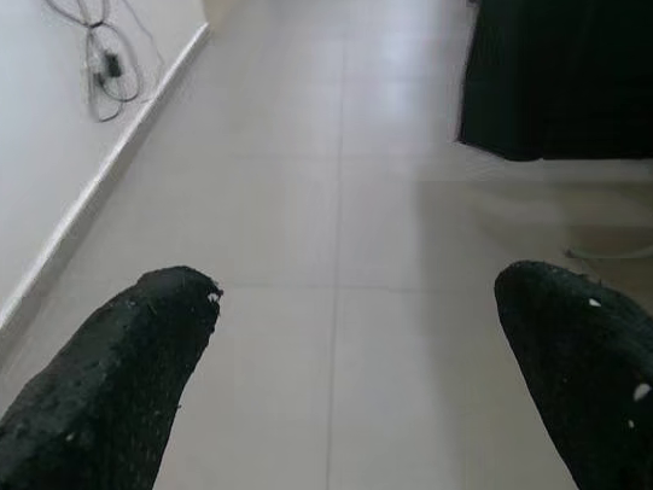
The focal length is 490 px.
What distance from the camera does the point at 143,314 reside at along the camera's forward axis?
0.077 meters

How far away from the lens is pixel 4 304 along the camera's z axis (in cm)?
97.0

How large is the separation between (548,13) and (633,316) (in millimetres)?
992

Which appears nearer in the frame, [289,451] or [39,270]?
[289,451]

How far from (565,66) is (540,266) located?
3.334 ft

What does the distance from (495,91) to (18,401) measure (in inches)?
42.57

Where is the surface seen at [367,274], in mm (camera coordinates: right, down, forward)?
(89, 67, 1097)

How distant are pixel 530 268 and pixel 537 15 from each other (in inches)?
38.23

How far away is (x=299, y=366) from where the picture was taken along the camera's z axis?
94.7 centimetres

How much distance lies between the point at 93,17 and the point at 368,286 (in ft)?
3.105

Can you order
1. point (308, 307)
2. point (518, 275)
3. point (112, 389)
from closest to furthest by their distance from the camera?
point (112, 389) → point (518, 275) → point (308, 307)

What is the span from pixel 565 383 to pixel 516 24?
3.277ft

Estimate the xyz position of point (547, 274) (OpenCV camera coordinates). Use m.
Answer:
(0.041, 0.006, 0.093)

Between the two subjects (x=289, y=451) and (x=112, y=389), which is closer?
(x=112, y=389)

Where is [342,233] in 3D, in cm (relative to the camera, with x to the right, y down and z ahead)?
(3.6, -2.6, 119.1)

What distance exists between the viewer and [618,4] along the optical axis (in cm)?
88.4

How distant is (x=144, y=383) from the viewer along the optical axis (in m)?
0.071

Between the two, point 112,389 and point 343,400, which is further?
point 343,400

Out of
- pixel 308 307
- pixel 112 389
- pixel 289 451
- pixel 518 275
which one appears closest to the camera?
pixel 112 389

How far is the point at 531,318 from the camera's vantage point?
9.2 centimetres

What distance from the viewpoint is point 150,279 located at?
9.3cm

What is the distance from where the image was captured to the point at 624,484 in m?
0.067

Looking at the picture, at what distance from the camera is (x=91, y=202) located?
1.231m
